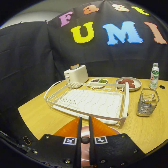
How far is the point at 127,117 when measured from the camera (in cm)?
24.3

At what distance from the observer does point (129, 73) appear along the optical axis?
61.9cm

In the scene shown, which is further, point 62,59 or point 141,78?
point 62,59

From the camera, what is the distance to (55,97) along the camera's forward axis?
497 mm

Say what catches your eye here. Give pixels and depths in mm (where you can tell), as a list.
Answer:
- small wire basket (147,102)
- pink plate (85,132)
- white toaster (76,74): 586 mm
- small bottle (154,76)
- white wire dish rack (87,100)

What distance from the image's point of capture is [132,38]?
0.437 metres

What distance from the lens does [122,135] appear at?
60 mm

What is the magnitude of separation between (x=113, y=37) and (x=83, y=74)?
50.3 cm

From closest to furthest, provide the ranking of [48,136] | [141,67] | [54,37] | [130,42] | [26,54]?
[48,136]
[130,42]
[141,67]
[26,54]
[54,37]

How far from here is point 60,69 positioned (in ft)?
3.420

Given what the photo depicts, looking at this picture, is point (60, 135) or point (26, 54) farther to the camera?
point (26, 54)

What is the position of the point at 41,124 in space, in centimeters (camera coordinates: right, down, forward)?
(-20.5, 21.6, 27.2)

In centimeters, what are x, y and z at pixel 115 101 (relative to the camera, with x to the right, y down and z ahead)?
(15.1, 9.8, 34.2)

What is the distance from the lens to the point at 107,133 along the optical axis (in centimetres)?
7.5

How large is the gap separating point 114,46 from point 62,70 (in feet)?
2.523

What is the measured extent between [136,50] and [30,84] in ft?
3.922

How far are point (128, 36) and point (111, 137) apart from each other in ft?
2.489

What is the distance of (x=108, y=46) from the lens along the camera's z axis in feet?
2.001
